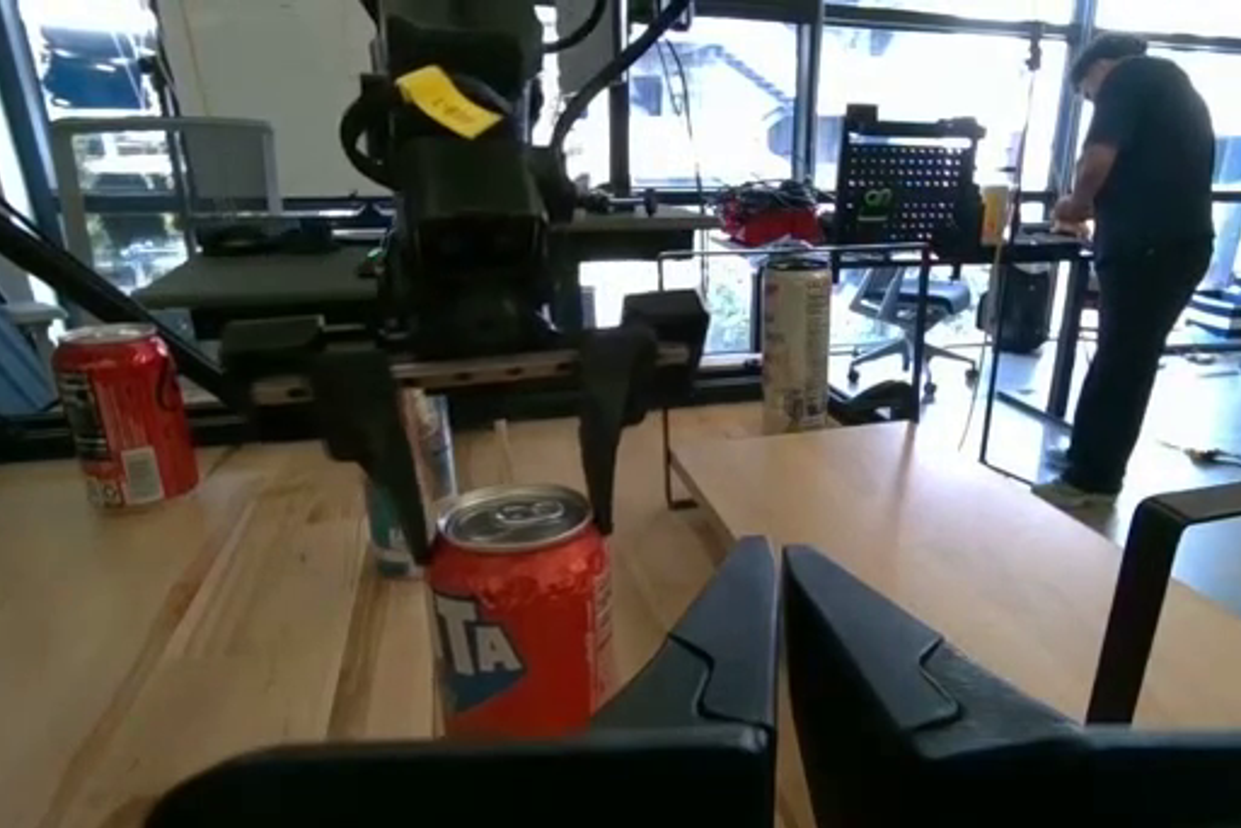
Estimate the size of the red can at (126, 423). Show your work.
Real size: about 12.1 cm
Edge pixels: (102, 325), (146, 501)
Size in the image = sqrt((146 - 102)^2 + (501 - 325)^2) = 181 px
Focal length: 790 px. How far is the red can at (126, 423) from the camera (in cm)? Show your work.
Distance from the camera = focal length * real size / size in the image = 790 * 12.1 / 181 = 52.8 cm
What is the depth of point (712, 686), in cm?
6.5
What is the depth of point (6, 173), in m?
2.909
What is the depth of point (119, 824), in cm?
29.7
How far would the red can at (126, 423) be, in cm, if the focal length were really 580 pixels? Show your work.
Distance from the camera = focal length * real size / size in the image = 580 * 12.1 / 181 = 38.8 cm
